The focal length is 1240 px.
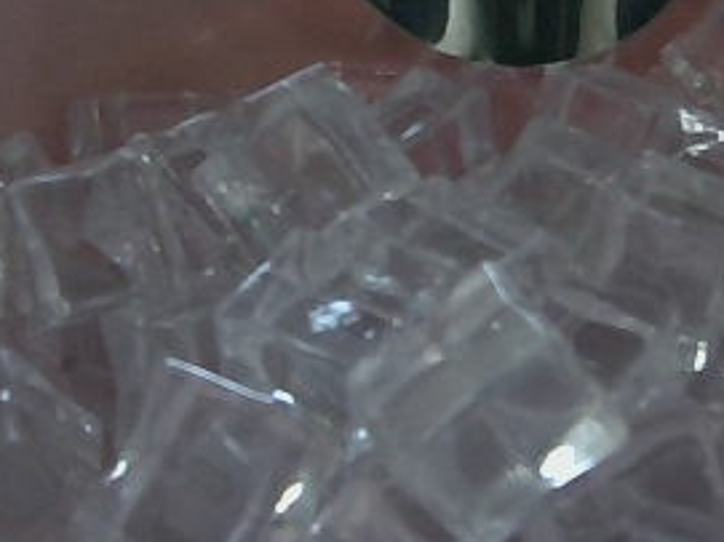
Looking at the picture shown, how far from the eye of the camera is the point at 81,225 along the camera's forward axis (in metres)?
0.202

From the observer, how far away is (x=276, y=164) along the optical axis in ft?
0.696

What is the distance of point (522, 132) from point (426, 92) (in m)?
0.025

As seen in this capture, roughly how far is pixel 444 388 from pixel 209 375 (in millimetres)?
32

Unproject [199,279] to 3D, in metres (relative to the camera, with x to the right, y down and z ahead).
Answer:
(-0.025, 0.001, 0.197)

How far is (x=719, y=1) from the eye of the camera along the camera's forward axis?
0.778ft

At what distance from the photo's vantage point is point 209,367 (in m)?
0.181

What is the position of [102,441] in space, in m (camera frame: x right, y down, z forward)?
(-0.035, 0.023, 0.174)

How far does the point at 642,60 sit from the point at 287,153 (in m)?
0.076

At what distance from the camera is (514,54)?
20.9cm

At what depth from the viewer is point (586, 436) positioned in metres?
0.159

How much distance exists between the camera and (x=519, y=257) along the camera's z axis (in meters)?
0.184

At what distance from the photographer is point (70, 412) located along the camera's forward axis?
0.174 m

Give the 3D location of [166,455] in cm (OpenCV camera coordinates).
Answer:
(-2.5, 2.4, 16.6)

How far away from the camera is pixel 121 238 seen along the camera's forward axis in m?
0.201
